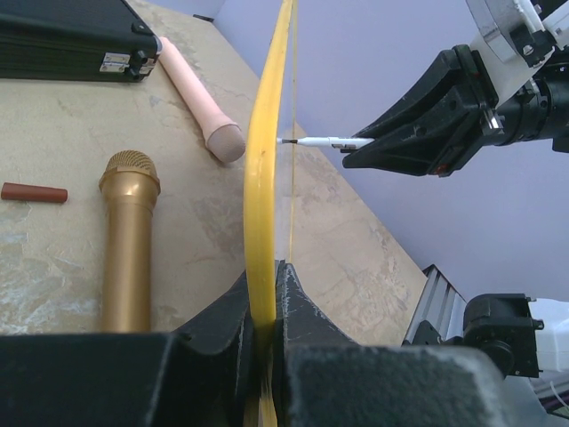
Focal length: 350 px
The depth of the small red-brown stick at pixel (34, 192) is 26.3 cm.
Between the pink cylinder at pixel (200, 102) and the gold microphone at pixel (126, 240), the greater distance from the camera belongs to the pink cylinder.
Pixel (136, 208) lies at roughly 28.0 cm from the camera.
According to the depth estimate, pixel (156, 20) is 59.5 cm from the camera.
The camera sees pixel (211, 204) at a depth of 39.7 cm.
